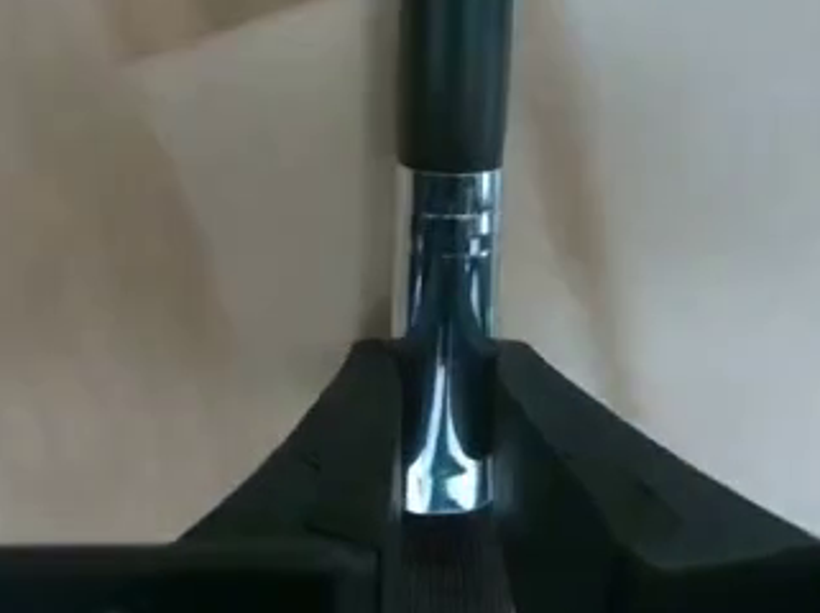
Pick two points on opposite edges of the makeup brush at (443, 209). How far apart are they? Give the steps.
Real size ≈ 1.2 cm
Edge pixels: (403, 209), (500, 210)
Size in pixels = √((500 - 403)² + (210 - 209)²) = 97 px
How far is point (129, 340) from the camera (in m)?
0.105
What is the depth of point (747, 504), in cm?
6.5
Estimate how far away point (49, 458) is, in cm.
10.8
